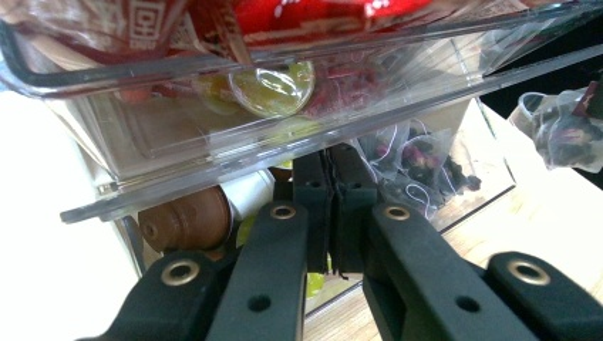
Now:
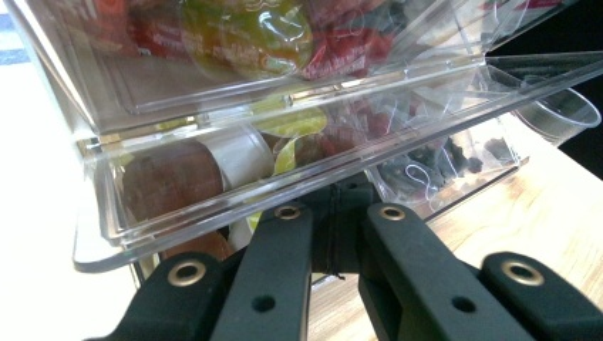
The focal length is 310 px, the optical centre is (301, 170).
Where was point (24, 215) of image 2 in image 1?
[43, 240]
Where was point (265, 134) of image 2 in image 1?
[272, 167]
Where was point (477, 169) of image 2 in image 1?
[476, 187]
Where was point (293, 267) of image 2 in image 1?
on the gripper
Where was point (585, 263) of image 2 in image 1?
[584, 274]
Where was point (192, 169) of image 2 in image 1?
[203, 203]
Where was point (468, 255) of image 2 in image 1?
hidden
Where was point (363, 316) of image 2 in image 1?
[368, 328]
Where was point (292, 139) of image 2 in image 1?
hidden
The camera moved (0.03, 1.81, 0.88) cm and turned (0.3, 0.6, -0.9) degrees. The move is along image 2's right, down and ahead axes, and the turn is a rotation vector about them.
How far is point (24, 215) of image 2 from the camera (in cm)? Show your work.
Same point in image 1: (43, 240)
Lens distortion: small
Without the rotation = (43, 240) rotated by (-0.3, -0.6, 0.9) degrees = (36, 238)
Shift in y = 238 - 215 = 23 px
Pixels from centre = 238 - 170 = 68 px
Depth = (focal length * move down - pixels from centre * move ahead) / shift = (310 * 1.81 - 68 * 0.88) / 23 = (561.1 - 59.84) / 23 = 501.26 / 23 = 21.8 cm
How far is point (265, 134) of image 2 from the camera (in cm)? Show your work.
Same point in image 1: (272, 167)
Lens distortion: small
Without the rotation = (272, 167) rotated by (-0.3, -0.6, 0.9) degrees = (269, 168)
Shift in y = 168 - 134 = 34 px
Pixels from centre = 168 - 170 = -2 px
Depth = (focal length * move down - pixels from centre * move ahead) / shift = (310 * 1.81 - (-2) * 0.88) / 34 = (561.1 - (-1.76)) / 34 = 562.86 / 34 = 16.6 cm
